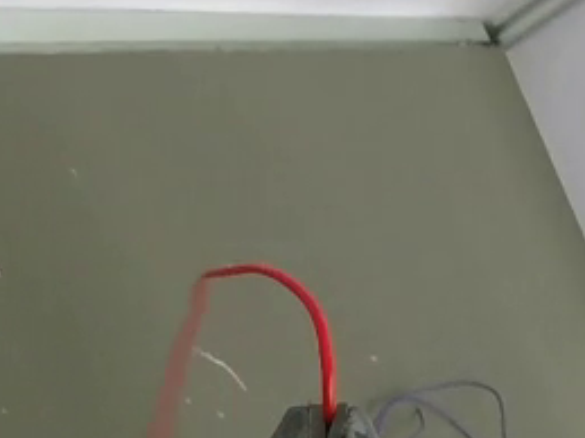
pixel [479, 208] range from camera (centimeters):
72.0
viewer distance to pixel [3, 244] (centimeters):
45.0
sensor-to-pixel [55, 256] distance (centimeters):
46.6
Distance (pixel [479, 208], pixel [109, 249]) (centimeters):
34.4
Euclidean pixel [95, 285]–pixel [412, 141] (centimeters):
31.6
